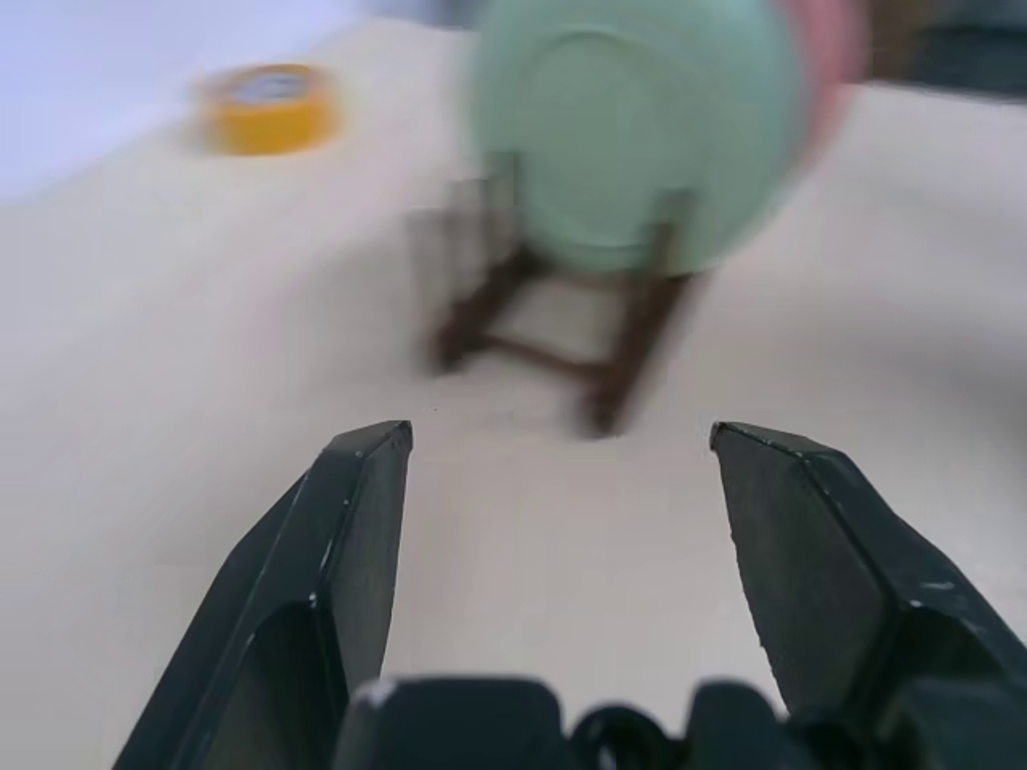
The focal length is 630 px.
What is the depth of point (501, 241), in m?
0.37
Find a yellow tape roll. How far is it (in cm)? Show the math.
Pixel: (273, 108)
Opposite edges: (212, 116), (333, 101)
Apparent span = √((333 − 212)² + (116 − 101)²) = 122 px
Physical span ≈ 9.7 cm
Distance from the camera = focal length × physical span ÷ apparent span = 630 × 9.7 ÷ 122 = 50.1 cm
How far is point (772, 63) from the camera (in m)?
0.26
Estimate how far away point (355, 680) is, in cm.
6.8
